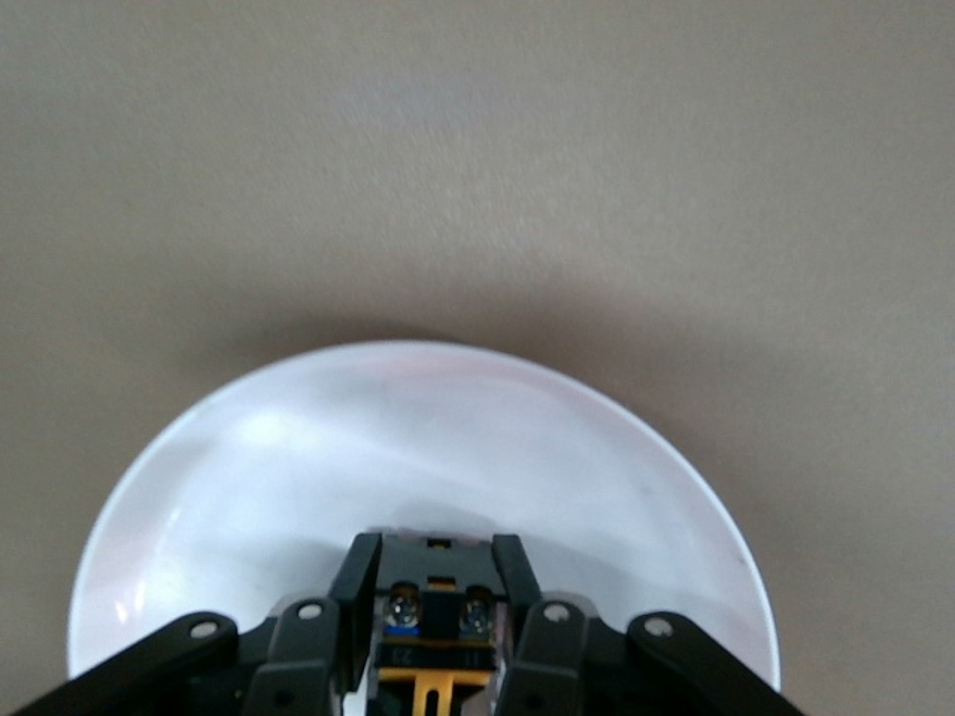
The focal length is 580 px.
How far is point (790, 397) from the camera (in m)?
0.152
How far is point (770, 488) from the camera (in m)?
0.156
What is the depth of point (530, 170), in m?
0.146
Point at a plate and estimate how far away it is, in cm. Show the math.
Location: (396, 436)
Endpoints: (105, 506), (730, 516)
Apparent span = √((730 - 105)² + (516 - 506)²) = 625 px
Actual span ≈ 15.3 cm
Depth = focal length · actual span / apparent span = 580 · 15.3 / 625 = 14.2 cm
